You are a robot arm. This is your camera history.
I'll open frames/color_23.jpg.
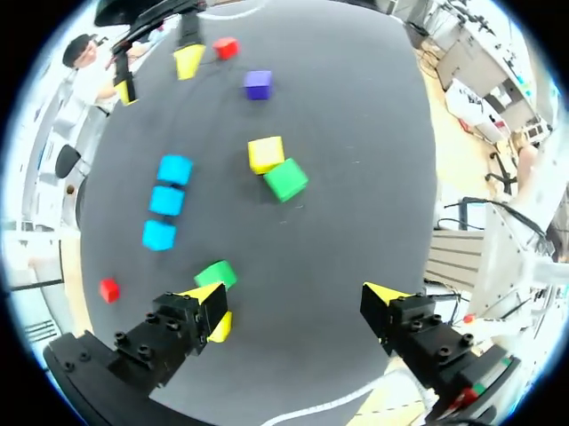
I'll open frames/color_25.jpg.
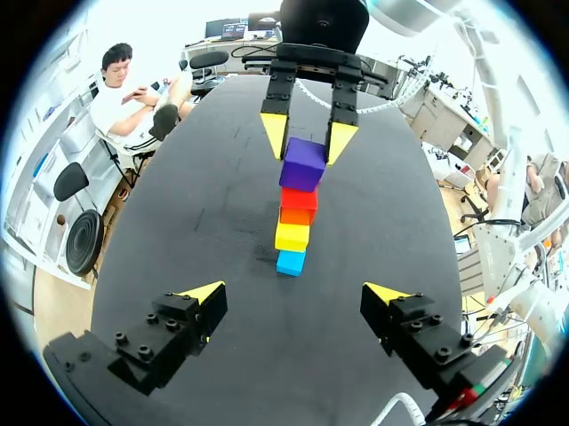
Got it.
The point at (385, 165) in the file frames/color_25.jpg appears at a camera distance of 373 mm.
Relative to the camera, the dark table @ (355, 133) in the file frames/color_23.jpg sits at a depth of 212 mm.
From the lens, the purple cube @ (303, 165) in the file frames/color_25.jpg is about 137 mm away.
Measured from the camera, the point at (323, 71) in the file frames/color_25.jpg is 132 mm away.
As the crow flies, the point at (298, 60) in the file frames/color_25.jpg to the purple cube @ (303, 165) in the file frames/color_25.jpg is 102 mm.
